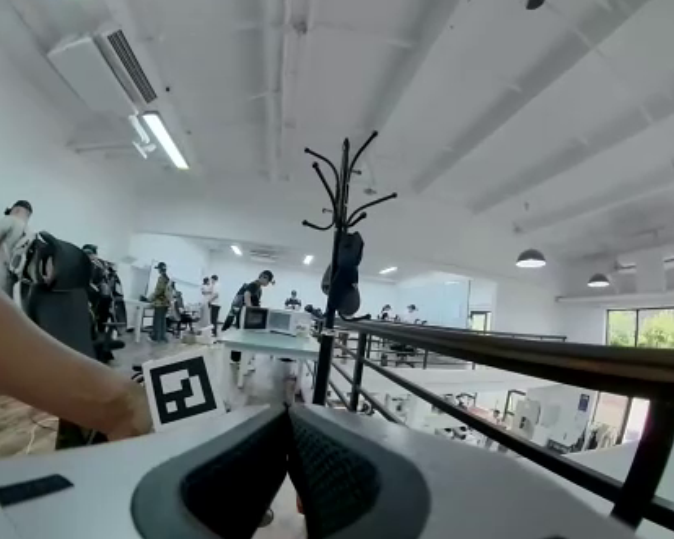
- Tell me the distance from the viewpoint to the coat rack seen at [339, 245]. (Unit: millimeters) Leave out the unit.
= 897
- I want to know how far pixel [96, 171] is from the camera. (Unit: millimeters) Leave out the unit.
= 2688
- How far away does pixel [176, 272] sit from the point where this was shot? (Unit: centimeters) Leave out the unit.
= 438.4
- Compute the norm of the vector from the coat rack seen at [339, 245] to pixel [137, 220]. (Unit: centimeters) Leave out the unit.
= 496.0
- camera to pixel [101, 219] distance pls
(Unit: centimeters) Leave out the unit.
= 296.3
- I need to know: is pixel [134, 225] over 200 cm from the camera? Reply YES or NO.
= YES.
